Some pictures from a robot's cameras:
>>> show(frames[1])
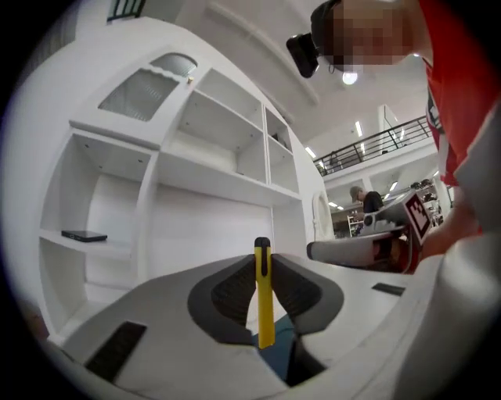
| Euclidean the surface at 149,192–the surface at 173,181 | 6 inches |
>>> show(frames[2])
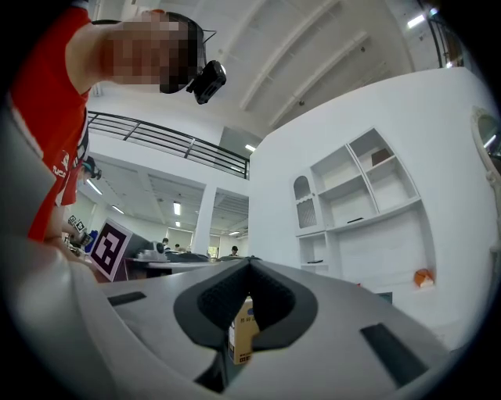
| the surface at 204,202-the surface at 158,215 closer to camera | the surface at 204,202 |
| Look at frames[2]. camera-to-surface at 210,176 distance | 86 inches |
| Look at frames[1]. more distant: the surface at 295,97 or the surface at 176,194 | the surface at 295,97 |
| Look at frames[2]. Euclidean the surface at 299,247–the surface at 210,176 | 76 inches |
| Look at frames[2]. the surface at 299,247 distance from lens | 37 inches |
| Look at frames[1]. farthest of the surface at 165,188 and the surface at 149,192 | the surface at 165,188 |
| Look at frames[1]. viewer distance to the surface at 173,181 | 15 inches |
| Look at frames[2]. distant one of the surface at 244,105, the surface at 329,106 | the surface at 244,105 |
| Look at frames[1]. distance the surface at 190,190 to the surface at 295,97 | 212 inches |
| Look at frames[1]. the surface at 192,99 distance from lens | 14 inches |
